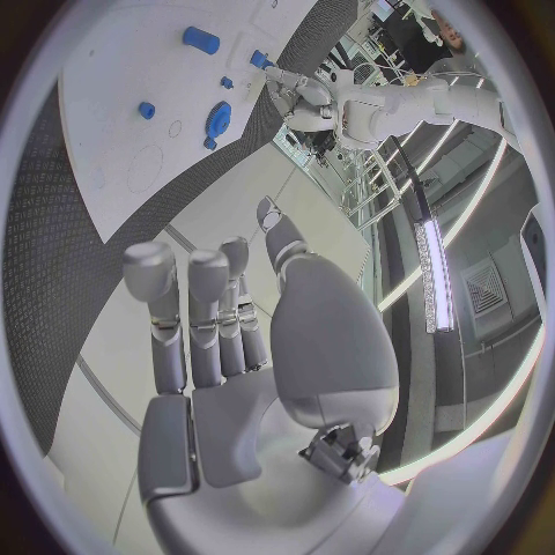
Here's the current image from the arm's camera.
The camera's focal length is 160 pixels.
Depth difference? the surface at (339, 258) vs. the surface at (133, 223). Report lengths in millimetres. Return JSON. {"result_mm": 1028}
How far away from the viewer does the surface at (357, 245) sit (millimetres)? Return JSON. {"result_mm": 1214}
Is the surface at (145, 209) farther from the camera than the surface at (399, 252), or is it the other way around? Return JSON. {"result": "surface at (399, 252)"}
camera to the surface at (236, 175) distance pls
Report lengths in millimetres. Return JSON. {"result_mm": 1043}
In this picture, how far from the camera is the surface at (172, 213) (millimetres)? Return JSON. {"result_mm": 285}
